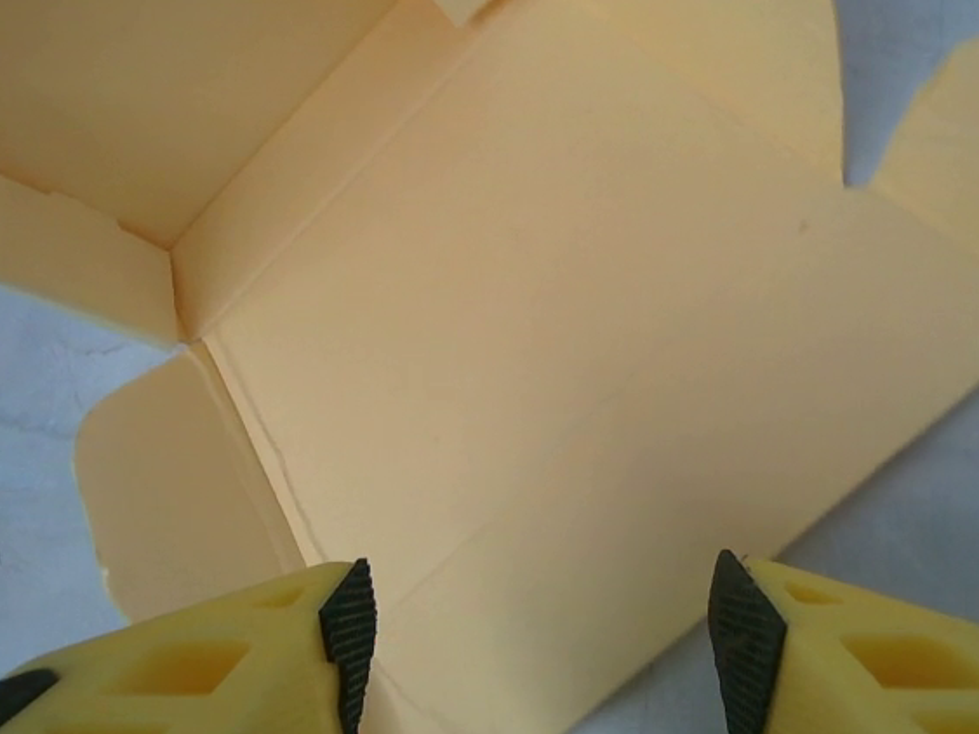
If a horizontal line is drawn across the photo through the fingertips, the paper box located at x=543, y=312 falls above it.
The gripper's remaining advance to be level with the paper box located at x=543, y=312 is 2.7 inches.
